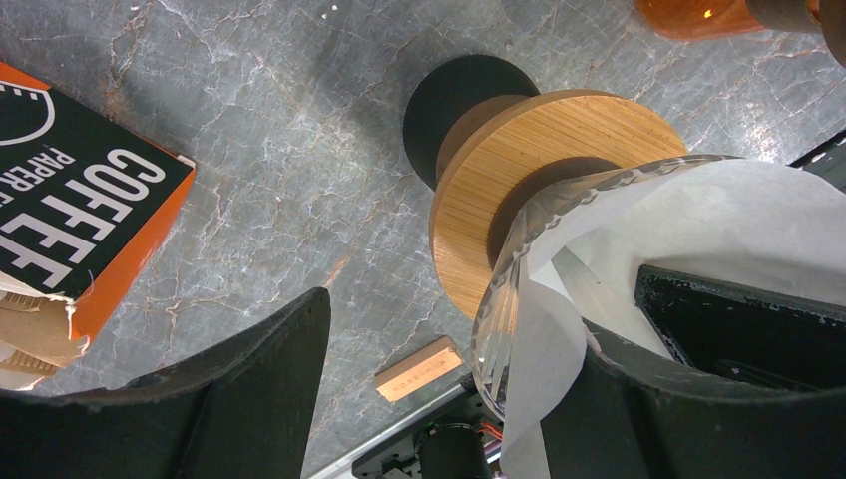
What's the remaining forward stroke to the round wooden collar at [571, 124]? 0.036 meters
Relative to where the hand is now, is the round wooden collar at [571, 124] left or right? Right
